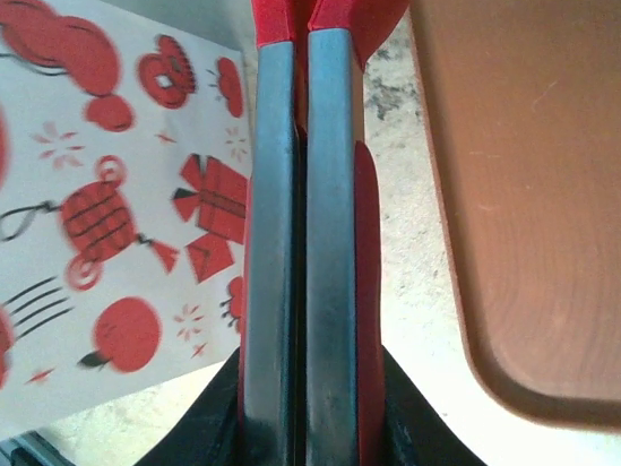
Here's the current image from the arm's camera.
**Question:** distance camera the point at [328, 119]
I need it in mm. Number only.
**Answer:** 70

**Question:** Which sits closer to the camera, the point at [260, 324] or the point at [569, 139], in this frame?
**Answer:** point at [260, 324]

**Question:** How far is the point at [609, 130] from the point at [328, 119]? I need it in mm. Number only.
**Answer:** 178

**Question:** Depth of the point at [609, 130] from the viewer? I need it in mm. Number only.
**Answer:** 192

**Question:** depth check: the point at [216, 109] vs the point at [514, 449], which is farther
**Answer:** point at [216, 109]

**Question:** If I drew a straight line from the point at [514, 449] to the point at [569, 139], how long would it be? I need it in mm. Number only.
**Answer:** 153

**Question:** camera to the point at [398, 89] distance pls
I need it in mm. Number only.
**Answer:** 248

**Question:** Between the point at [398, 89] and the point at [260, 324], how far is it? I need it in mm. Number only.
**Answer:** 212

